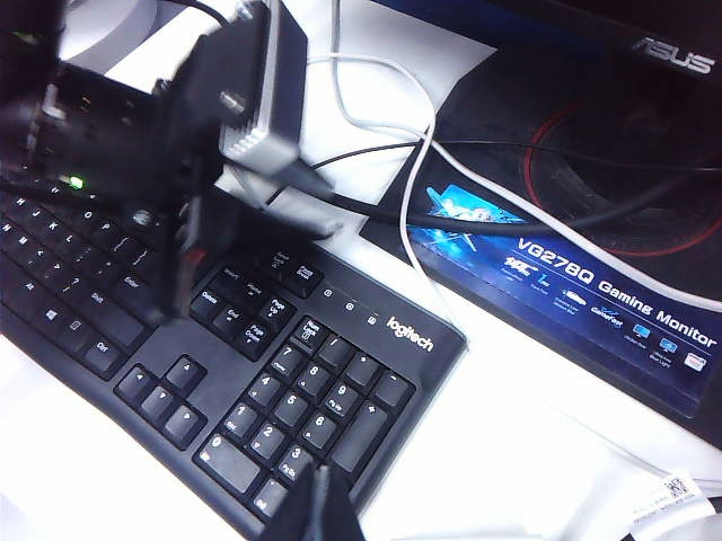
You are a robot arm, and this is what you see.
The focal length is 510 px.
1. From this vantage point, how far off is the monitor stand at (564, 287)?
That's 298 mm.
2. From this vantage point, how far off is pixel (86, 379)?
That's 293 mm.
3. From this vantage point, how far off is pixel (36, 504)?
That's 281 mm.
4. From this vantage point, how far off is pixel (651, 342)?
That's 278 mm.
5. From this vantage point, how far off is pixel (424, 62)?
That's 411 mm.
6. From this vantage point, how far off is pixel (165, 302)?
That's 245 mm.
7. Quick check: how far is the monitor stand at (564, 287) from pixel (424, 62)?
About 220 mm, straight-line.
